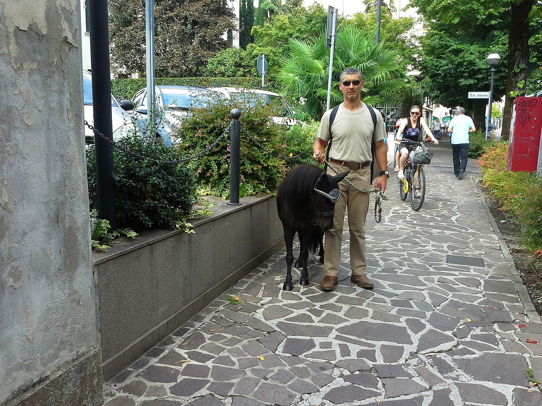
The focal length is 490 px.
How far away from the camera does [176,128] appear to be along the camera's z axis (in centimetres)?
691

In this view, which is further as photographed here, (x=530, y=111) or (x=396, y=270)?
(x=530, y=111)

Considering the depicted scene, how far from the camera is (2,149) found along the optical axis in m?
2.32

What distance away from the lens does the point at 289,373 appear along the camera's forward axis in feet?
11.7

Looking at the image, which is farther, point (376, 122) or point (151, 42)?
point (151, 42)

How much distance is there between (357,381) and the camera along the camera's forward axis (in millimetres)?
3479

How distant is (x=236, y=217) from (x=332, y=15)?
4983 millimetres

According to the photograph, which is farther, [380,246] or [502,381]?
[380,246]

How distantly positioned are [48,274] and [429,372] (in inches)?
107

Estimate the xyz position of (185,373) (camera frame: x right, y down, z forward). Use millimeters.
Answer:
(-624, 1239, 3562)

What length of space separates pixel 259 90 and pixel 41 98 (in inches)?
298

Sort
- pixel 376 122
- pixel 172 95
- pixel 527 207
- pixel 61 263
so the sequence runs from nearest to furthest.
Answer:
pixel 61 263
pixel 376 122
pixel 527 207
pixel 172 95

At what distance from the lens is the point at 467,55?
96.8 ft

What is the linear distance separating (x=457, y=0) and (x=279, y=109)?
10273 mm

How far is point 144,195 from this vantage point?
3.99 meters

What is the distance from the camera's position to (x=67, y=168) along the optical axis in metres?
2.74

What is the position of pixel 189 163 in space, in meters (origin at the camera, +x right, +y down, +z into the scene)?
(-0.89, -0.43, 5.33)

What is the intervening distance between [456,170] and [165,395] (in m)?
14.1

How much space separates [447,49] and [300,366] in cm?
3195

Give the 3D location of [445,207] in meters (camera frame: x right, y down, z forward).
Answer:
(3.77, 0.10, 10.62)

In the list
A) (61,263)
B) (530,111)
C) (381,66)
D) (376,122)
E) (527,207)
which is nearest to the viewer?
(61,263)

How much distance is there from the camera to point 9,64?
231cm

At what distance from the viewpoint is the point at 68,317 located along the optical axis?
2.81 meters
